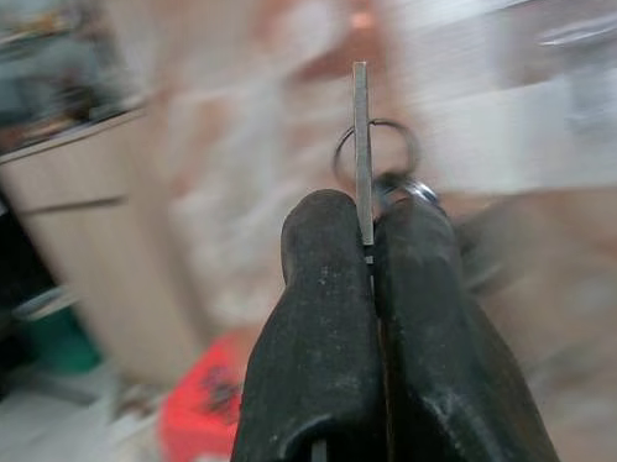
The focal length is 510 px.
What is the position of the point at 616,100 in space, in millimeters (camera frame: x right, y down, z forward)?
(84, -36, 132)

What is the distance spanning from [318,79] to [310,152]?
0.031 metres

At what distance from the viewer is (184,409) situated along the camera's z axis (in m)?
0.850

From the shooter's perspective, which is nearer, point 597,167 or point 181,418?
point 597,167

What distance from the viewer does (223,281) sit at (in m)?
0.278

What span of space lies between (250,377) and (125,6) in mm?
222

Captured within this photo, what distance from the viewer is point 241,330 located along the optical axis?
0.942ft

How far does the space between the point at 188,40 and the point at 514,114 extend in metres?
0.142

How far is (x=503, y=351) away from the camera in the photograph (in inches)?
2.48

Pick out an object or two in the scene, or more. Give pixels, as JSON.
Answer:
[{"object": "keys", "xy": [364, 152]}]

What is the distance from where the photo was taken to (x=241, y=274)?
0.872ft

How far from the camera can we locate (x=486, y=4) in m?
0.141

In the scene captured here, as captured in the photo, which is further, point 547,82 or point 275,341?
point 547,82

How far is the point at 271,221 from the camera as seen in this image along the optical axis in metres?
0.236

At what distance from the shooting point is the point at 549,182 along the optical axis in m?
0.153

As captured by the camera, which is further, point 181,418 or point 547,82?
point 181,418

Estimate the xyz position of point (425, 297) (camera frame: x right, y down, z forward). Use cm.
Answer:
(1.5, 0.9, 6.6)
